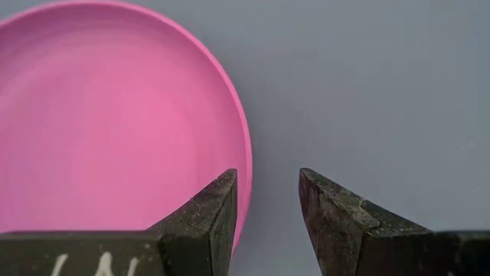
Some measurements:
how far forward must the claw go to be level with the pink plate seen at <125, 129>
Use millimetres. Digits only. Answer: 60
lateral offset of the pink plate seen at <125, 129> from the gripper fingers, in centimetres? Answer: left 9.1
